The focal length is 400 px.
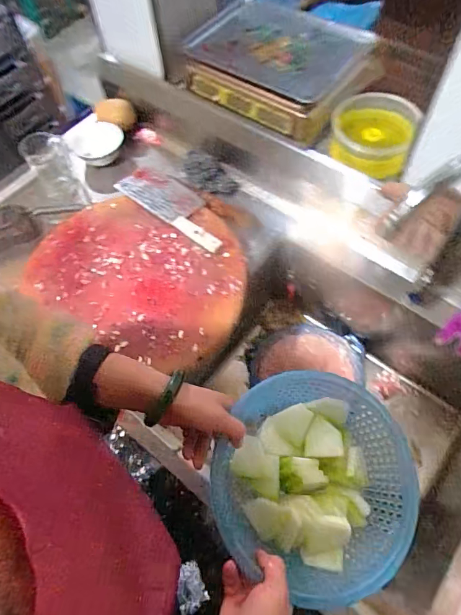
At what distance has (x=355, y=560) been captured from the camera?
475 mm

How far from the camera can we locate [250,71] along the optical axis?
87.9cm

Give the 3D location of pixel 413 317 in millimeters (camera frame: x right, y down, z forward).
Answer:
(394, 22, 862)

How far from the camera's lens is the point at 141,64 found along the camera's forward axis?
0.92m

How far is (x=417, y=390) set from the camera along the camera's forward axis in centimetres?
90.2

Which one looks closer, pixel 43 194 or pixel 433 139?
pixel 433 139

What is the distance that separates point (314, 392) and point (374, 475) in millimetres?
131

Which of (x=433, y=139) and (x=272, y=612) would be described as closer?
(x=272, y=612)

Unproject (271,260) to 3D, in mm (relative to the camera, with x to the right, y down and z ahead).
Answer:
(88, -102, 871)

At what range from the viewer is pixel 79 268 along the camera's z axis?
0.77 metres

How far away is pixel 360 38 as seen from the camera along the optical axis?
91.1 centimetres

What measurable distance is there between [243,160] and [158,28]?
320mm

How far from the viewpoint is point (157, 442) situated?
64.0 cm

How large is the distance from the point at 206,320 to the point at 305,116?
451 millimetres

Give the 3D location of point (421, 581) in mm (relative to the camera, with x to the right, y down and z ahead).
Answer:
(325, 468, 684)

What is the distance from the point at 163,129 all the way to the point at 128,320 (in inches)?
20.65

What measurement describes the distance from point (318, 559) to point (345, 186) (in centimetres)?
61.4

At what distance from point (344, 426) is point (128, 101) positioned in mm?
910

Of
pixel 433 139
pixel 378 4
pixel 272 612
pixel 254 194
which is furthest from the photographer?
pixel 378 4

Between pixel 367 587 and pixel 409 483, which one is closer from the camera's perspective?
pixel 367 587

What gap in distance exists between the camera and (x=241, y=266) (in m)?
0.75

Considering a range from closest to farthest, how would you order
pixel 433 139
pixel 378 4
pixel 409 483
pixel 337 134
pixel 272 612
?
1. pixel 272 612
2. pixel 409 483
3. pixel 433 139
4. pixel 337 134
5. pixel 378 4

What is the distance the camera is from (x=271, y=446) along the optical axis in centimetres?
54.9
